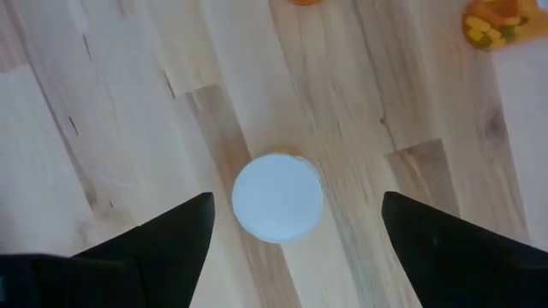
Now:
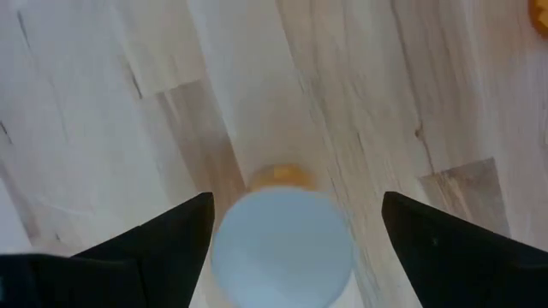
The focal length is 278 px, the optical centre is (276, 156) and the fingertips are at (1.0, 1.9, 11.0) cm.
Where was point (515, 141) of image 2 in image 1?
[457, 125]
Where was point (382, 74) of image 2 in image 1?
[354, 77]
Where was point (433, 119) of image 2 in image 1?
[394, 110]
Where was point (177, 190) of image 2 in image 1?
[202, 169]
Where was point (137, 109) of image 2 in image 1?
[171, 106]
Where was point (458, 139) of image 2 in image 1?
[414, 125]
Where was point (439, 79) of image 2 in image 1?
[398, 80]
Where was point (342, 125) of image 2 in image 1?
[326, 116]
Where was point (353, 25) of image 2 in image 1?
[331, 38]
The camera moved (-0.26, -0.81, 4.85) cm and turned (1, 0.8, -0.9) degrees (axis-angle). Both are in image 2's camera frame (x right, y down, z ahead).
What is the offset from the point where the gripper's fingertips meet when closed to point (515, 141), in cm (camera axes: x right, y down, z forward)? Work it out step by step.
Match in image 1: (457, 125)
Lens distortion: small
Corrected for the turn = (457, 125) rotated by (-1, -0.8, 0.9) degrees = (452, 133)
Shift in x = 452 − 515 = -63 px
Pixels from centre = 452 − 276 = 176 px
Depth = (focal length × move right − pixels from centre × move ahead) ÷ shift = (278 × (-0.26) − 176 × 4.85) ÷ (-63) = (-72.28 − 853.6) ÷ (-63) = -925.88 ÷ (-63) = 14.7 cm
Right of the camera ≈ 12.9 cm
Down from the camera ≈ -0.8 cm
Offset = (right, down, depth) − fingertips = (12.9, -0.8, 14.7) − (1.0, 1.9, 11.0) = (11.9, -2.7, 3.7) cm
Between the fingers? no
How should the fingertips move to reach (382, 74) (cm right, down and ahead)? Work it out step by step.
Match in image 1: (354, 77)
Lens distortion: small
Corrected for the turn = (354, 77) rotated by (-1, -0.8, 0.9) degrees = (351, 84)
Shift in x = 351 − 382 = -31 px
Pixels from centre = 351 − 276 = 75 px
Depth = (focal length × move right − pixels from centre × move ahead) ÷ shift = (278 × (-0.26) − 75 × 4.85) ÷ (-31) = (-72.28 − 363.75) ÷ (-31) = -436.03 ÷ (-31) = 14.1 cm
Right of the camera = (x − centre x) × depth ÷ focal length = (382 − 276) × 14.1 ÷ 278 = 5.4 cm
Down from the camera = (y − centre y) × depth ÷ focal length = (74 − 156) × 14.1 ÷ 278 = -4.2 cm
Offset = (right, down, depth) − fingertips = (5.4, -4.2, 14.1) − (1.0, 1.9, 11.0) = (4.4, -6.1, 3.1) cm
Between the fingers? no
